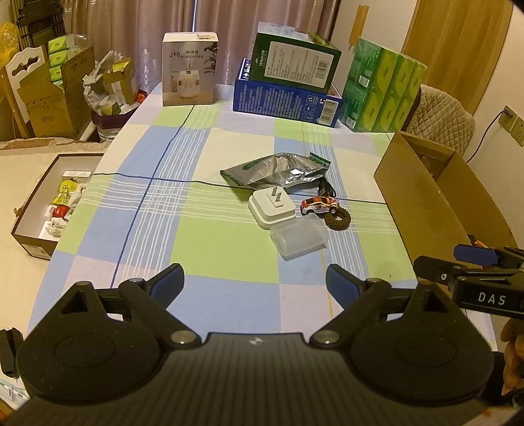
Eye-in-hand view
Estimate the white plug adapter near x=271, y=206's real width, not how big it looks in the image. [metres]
Approximately 0.064 metres.

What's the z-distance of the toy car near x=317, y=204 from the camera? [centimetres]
Looks like 39.2 centimetres.

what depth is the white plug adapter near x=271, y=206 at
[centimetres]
Maybe 37.1 centimetres.

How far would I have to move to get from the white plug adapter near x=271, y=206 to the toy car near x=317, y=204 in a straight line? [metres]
I get 0.079 metres.

